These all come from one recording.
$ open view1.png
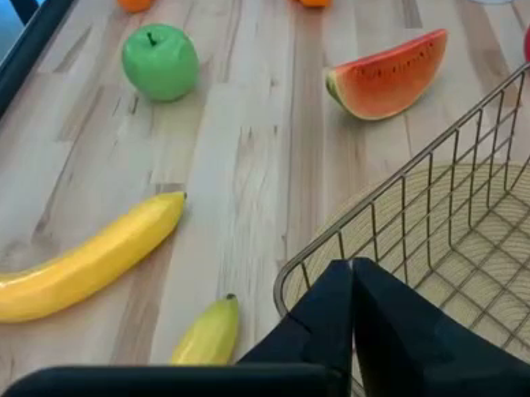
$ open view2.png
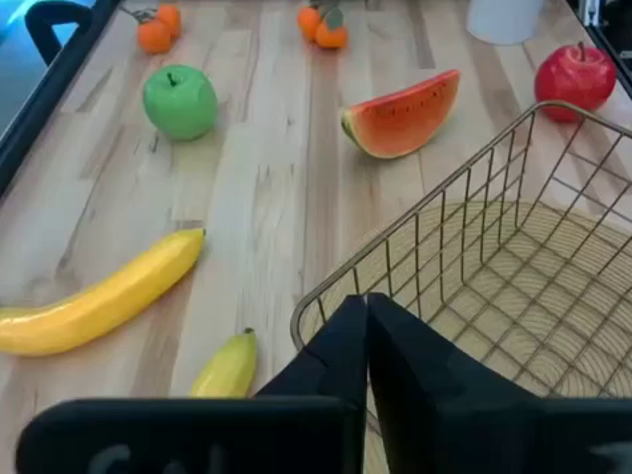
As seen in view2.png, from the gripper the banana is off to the left.
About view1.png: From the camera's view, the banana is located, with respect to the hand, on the left.
